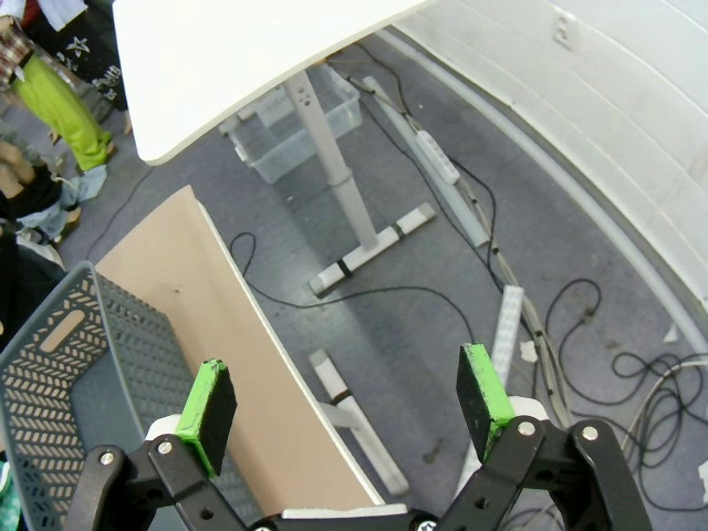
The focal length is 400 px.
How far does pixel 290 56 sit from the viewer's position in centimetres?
56.5

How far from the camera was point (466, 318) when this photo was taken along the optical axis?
1.244m

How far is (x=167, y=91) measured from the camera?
0.622 meters

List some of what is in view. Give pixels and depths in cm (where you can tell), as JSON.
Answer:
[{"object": "white table", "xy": [221, 56], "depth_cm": 61.7}, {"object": "floor cables", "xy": [441, 293]}]

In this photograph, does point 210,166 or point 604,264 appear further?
point 210,166

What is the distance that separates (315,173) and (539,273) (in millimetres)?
944

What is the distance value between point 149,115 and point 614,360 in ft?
4.479

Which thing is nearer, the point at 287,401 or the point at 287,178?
the point at 287,401

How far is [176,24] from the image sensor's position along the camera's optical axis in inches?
29.09

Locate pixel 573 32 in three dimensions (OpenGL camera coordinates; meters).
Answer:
(0.599, 0.665, -0.840)

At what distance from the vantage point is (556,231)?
1.260 meters

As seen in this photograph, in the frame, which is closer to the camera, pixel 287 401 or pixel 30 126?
pixel 287 401

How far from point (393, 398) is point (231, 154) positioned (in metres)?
1.306

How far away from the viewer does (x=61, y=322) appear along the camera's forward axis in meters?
0.373

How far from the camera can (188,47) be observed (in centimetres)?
67.1

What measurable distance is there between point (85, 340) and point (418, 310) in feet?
3.417

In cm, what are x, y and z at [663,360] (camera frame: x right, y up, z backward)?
(98.8, -26.8, -100.0)

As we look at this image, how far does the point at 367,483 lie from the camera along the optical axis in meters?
0.320
